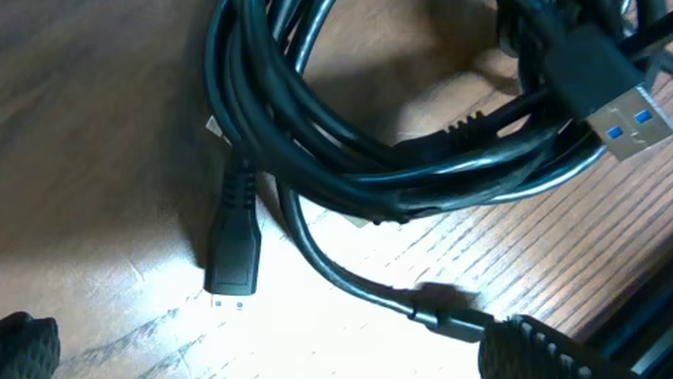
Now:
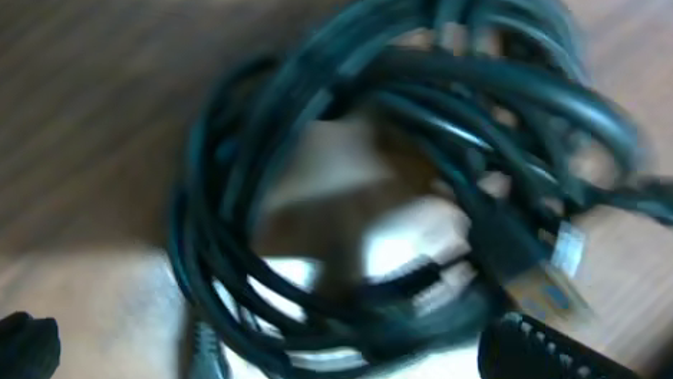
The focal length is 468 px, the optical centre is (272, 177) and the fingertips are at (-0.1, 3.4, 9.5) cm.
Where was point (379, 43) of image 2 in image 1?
out of view
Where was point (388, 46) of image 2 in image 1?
out of view
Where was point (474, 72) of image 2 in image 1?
out of view
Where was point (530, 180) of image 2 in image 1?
[609, 3]
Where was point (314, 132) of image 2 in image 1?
out of view
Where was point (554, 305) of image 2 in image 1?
[641, 131]
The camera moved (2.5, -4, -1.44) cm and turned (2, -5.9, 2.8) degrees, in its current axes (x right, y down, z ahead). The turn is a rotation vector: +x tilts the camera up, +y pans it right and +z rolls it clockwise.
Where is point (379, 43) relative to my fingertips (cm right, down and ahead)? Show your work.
Same point in image 1: out of view, so can't triangulate
Depth ≈ 11.8 cm
Right of the camera = (x - centre x) * depth / focal length = (379 - 272) * 11.8 / 468 = 2.7 cm
Down from the camera = (y - centre y) * depth / focal length = (43 - 177) * 11.8 / 468 = -3.4 cm
From the fingertips = (right, down, depth) - fingertips = (2.7, -3.4, 11.8) - (-0.1, 3.4, 9.5) = (2.8, -6.8, 2.3) cm
Would the fingertips close on that exact spot? no
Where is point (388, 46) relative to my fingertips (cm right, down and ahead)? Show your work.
Same point in image 1: out of view, so can't triangulate
Depth ≈ 11.9 cm
Right of the camera = (x - centre x) * depth / focal length = (388 - 272) * 11.9 / 468 = 2.9 cm
Down from the camera = (y - centre y) * depth / focal length = (46 - 177) * 11.9 / 468 = -3.3 cm
From the fingertips = (right, down, depth) - fingertips = (2.9, -3.3, 11.9) - (-0.1, 3.4, 9.5) = (3.0, -6.7, 2.4) cm
Would the fingertips close on that exact spot? no
